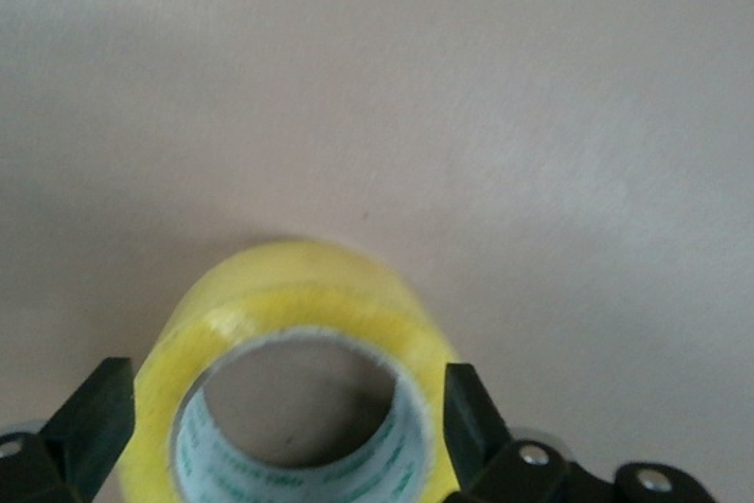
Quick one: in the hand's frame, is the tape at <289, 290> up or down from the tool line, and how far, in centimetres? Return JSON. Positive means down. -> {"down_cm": -3.3}
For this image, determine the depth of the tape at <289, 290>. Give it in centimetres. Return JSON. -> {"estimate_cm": 15.8}
